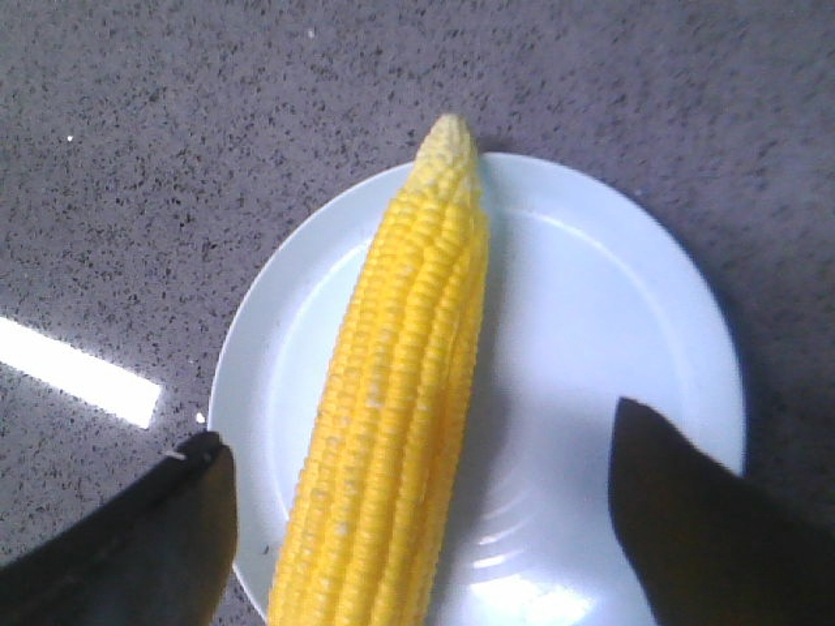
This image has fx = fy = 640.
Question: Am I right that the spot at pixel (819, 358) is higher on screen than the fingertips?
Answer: yes

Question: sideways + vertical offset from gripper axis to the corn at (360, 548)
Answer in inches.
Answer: left by 0.7 inches; down by 2.3 inches

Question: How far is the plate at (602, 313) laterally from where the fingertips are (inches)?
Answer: right by 2.3 inches

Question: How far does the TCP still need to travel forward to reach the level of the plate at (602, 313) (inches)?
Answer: 4.0 inches

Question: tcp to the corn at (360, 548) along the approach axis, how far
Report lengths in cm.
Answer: 4.7 centimetres

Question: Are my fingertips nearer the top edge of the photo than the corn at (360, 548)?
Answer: yes

